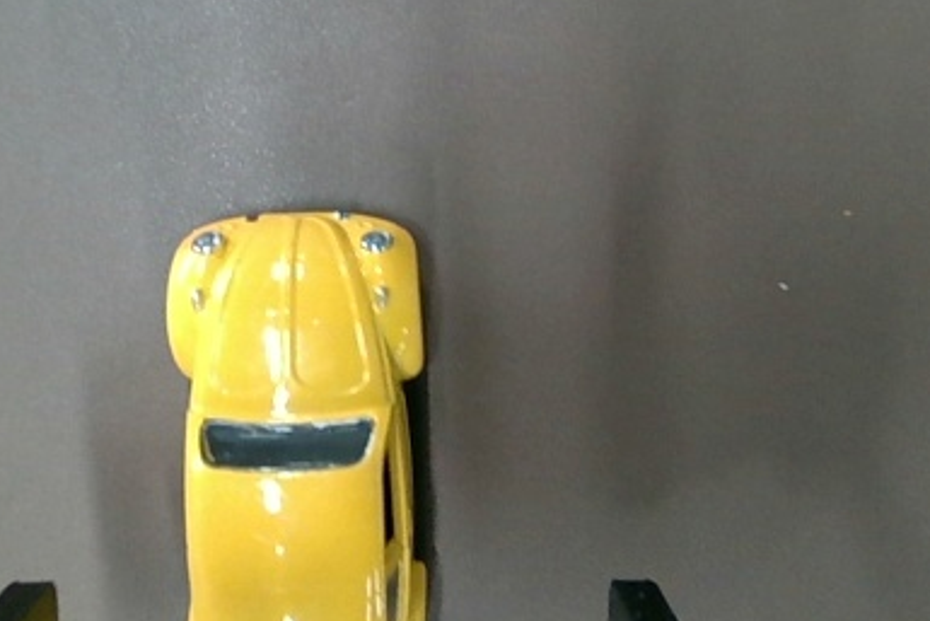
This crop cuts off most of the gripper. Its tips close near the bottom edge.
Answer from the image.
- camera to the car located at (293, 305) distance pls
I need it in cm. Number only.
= 15.0
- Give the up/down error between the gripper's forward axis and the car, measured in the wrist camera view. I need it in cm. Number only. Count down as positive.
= -5.4
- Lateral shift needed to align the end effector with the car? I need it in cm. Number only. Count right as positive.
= -0.6
